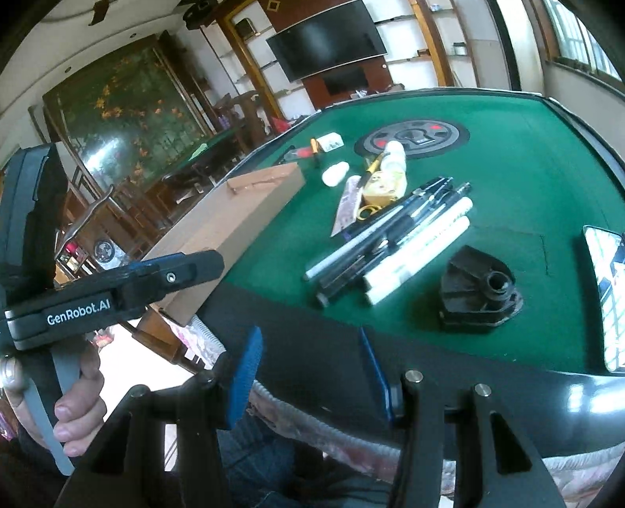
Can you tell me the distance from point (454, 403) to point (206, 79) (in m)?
4.010

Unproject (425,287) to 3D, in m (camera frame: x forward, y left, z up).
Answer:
(0.166, -0.083, -0.024)

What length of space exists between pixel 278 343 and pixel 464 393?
0.145 metres

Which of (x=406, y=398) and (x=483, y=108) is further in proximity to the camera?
(x=483, y=108)

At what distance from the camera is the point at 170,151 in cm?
258.7

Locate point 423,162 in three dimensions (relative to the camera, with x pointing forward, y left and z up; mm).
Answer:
(296, -152, 127)

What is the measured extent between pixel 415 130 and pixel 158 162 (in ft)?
10.255

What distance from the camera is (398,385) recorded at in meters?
0.072

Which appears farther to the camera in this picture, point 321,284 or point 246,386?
point 321,284

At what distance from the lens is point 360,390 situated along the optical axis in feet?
0.430

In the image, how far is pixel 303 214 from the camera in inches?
12.48

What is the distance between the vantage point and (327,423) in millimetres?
122

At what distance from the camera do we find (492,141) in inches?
10.69

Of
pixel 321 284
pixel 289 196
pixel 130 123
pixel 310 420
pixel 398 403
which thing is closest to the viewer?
pixel 398 403

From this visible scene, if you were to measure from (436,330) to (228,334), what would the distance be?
177 millimetres

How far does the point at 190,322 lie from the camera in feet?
0.784

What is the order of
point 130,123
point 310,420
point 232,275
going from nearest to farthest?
point 310,420 → point 232,275 → point 130,123

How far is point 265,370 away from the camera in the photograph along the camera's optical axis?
168 mm

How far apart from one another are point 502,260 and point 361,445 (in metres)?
0.164

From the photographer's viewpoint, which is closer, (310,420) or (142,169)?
(310,420)

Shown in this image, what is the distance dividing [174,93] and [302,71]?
71.71 inches

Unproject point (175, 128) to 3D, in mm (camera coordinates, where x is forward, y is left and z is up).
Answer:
(2572, 1806, 1697)

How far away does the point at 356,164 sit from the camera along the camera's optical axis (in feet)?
1.201
